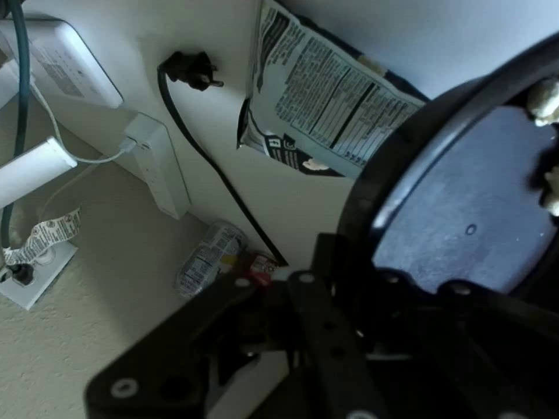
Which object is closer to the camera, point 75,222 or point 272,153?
point 272,153

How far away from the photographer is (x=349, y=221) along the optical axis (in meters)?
0.146

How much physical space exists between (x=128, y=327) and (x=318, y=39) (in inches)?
19.77

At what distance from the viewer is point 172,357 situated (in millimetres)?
91

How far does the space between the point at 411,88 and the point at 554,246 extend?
0.116 m

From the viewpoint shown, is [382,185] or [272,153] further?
[272,153]

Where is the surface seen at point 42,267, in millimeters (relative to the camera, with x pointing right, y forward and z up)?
(-347, 605, -86)

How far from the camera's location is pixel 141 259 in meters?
0.653

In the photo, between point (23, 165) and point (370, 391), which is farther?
point (23, 165)

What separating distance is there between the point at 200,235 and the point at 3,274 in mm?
290

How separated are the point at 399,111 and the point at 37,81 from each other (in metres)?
0.551

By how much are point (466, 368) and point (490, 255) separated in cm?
12.6

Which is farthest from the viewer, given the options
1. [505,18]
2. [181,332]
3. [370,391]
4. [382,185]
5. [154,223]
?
[154,223]

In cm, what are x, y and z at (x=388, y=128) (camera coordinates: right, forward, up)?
(6.5, 26.4, 4.9)

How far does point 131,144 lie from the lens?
50.9 cm

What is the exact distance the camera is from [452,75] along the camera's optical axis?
0.259 metres

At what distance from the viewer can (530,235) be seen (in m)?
0.199

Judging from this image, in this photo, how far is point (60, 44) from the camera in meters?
0.467

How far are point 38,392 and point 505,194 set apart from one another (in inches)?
24.06

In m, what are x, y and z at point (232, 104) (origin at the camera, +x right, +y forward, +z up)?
(-0.045, 0.403, 0.100)

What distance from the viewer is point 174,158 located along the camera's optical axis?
0.563 meters

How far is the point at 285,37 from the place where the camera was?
280 mm

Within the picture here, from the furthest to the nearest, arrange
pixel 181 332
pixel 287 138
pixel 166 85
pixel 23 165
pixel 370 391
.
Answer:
pixel 166 85 → pixel 23 165 → pixel 287 138 → pixel 181 332 → pixel 370 391
